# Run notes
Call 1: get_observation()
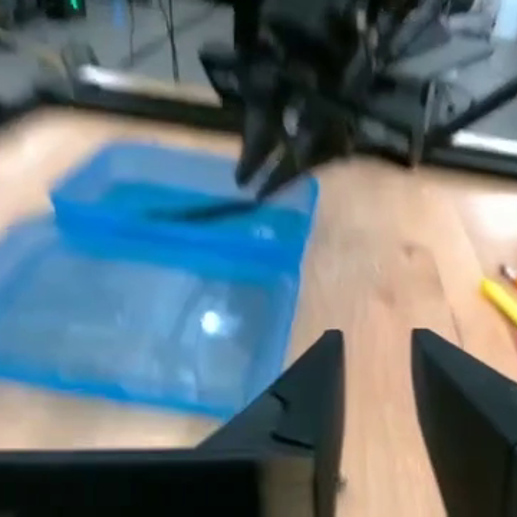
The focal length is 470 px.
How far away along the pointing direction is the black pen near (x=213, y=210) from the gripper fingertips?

13.5 inches.

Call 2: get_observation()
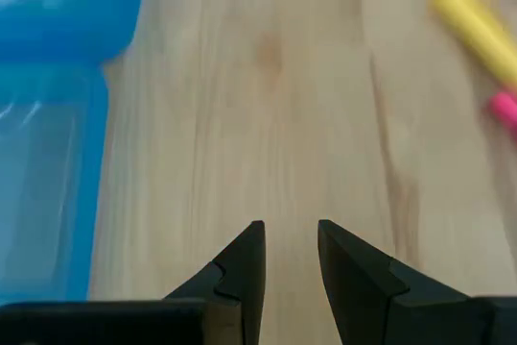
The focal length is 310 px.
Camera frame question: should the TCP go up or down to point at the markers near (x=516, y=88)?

Up.

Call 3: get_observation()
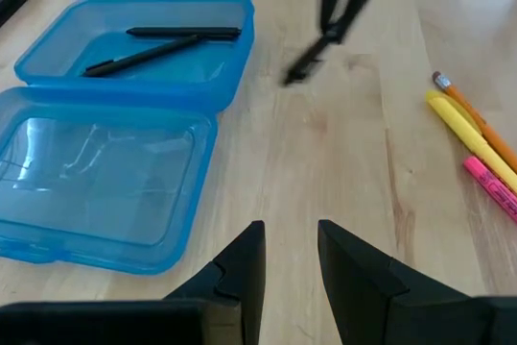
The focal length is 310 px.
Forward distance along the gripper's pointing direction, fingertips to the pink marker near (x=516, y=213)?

3.0 inches.

